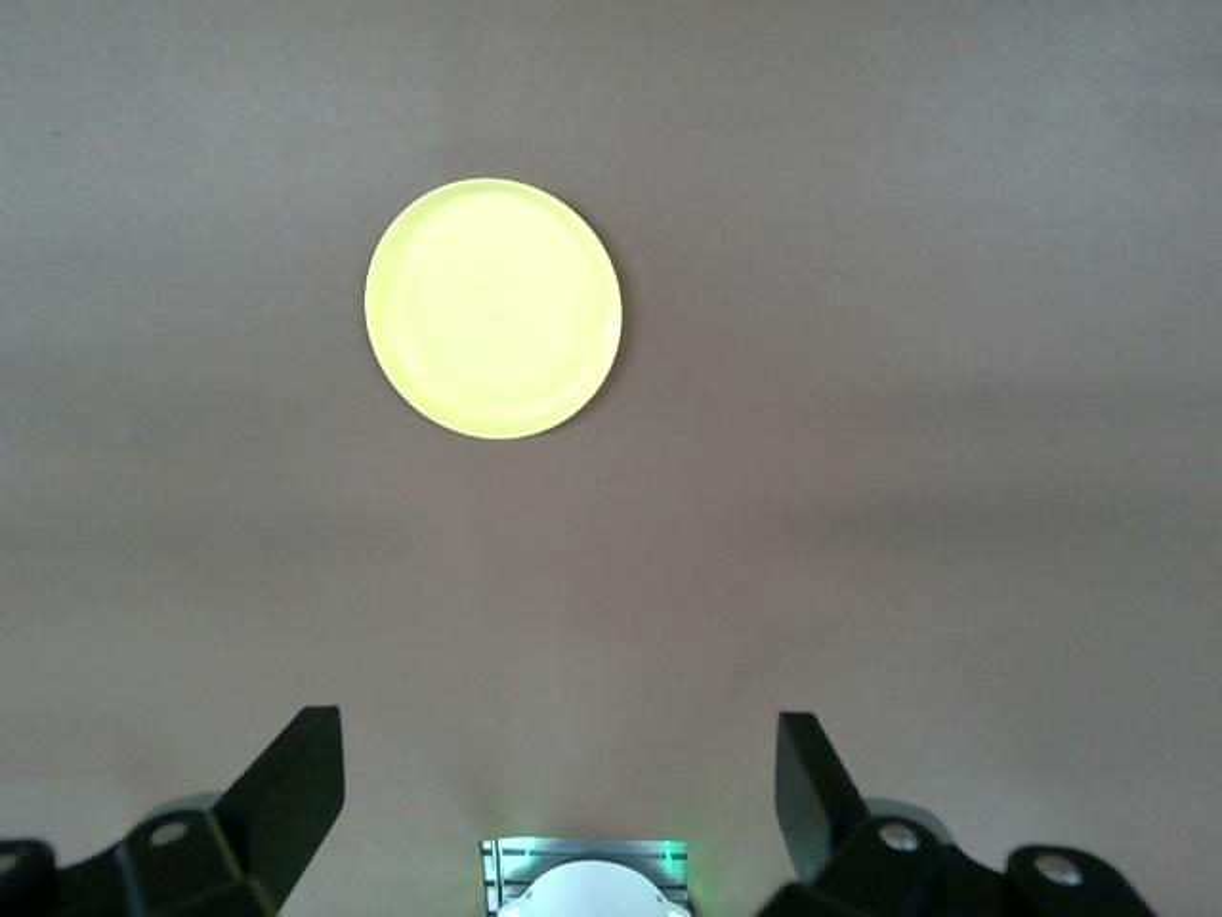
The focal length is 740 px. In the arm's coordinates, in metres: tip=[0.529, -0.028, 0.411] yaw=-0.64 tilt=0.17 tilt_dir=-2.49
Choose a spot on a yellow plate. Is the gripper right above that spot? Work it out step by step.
Yellow plate: at (493, 314)
Going straight down, the gripper lands at: (621, 389)
Error right in the picture ≈ -0.094 m
Error up in the picture ≈ 0.057 m
Picture right, in the arm's axes = (cos(yaw), sin(yaw)) = (cos(-0.64), sin(-0.64)) = (0.802, -0.597)
Picture up, in the arm's axes = (-sin(yaw), cos(yaw)) = (0.597, 0.802)
Move = error right × picture right + error up × picture up = -0.094 × (0.802, -0.597) + 0.057 × (0.597, 0.802) = (-0.041, 0.102) m
New position = tip + move = (0.529, -0.028) + (-0.041, 0.102) = (0.488, 0.074) m
Length of the move = √((-0.041)² + 0.102²) = 0.110 m
Lined up (within 0.02 m)? 0.110 ≥ 0.02, so no
